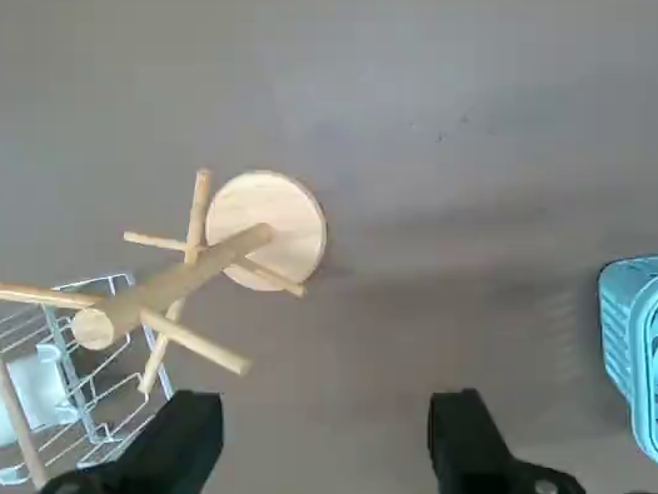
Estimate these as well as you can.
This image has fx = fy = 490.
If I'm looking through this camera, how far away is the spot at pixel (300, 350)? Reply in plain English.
63.4 cm.
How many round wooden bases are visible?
One
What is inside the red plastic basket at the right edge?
The basket is light blue, not red, and its contents can't be seen clearly
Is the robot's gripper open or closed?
It is open
